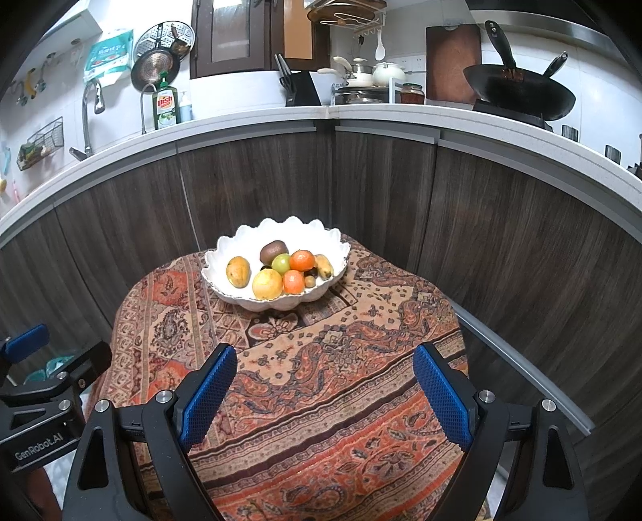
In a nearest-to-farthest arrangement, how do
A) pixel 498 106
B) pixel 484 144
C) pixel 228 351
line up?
pixel 228 351 → pixel 484 144 → pixel 498 106

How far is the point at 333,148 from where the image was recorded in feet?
2.257

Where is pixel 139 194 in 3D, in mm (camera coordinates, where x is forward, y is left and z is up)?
(476, 474, 206)

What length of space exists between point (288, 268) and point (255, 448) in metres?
0.314

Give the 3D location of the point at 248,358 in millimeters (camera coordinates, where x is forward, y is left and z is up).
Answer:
(341, 112, -124)

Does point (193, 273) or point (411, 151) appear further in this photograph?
point (193, 273)

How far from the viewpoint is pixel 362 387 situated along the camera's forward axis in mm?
301

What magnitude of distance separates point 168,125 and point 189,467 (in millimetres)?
1115

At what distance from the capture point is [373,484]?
0.190 meters

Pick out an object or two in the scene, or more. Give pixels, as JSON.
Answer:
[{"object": "wok", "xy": [521, 95]}]

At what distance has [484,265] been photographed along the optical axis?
397 millimetres

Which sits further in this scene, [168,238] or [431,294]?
[168,238]

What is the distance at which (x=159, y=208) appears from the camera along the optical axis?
52.6 centimetres

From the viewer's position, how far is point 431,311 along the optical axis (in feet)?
1.338

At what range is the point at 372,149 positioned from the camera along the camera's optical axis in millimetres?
542

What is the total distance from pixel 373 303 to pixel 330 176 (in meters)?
0.499

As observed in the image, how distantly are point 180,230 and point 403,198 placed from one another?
1.904 feet

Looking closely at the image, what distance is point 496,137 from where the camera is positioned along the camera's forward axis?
26.8 cm
